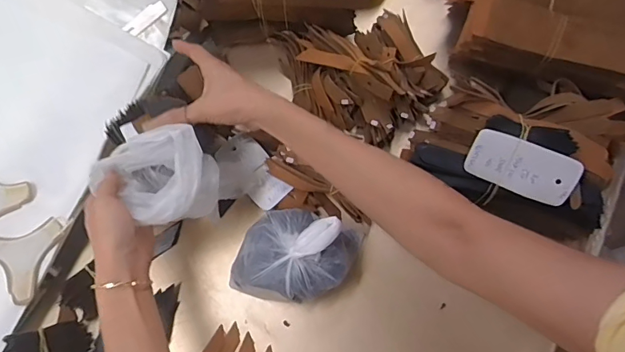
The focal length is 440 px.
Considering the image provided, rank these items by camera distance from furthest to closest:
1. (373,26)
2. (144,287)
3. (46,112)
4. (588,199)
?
(373,26)
(46,112)
(588,199)
(144,287)

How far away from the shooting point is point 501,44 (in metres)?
0.494

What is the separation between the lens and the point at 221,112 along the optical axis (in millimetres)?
453

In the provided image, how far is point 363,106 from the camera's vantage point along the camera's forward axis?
54.8 centimetres

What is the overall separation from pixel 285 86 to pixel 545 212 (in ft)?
1.157

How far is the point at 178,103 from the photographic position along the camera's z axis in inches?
18.71

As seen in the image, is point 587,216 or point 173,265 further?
point 173,265

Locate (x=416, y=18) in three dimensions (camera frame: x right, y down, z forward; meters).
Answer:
(0.147, -0.221, 0.623)

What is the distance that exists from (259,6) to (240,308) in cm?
36.1

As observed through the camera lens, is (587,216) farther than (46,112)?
No

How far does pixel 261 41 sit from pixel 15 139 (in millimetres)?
326

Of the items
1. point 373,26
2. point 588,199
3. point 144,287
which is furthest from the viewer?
point 373,26

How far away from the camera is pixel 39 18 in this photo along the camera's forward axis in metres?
0.531

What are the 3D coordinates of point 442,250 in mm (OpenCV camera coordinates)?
(110, 63, 376)

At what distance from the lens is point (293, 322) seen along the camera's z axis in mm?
492

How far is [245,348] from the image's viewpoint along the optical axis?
48.4 cm

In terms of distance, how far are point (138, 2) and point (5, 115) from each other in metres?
0.206

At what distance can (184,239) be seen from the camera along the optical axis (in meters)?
0.542

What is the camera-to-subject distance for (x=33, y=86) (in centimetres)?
52.8

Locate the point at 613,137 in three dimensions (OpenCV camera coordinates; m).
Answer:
(0.331, -0.042, 0.487)

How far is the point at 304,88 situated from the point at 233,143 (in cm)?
11.3

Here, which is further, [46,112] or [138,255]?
[46,112]

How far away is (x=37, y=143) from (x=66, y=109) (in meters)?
0.052
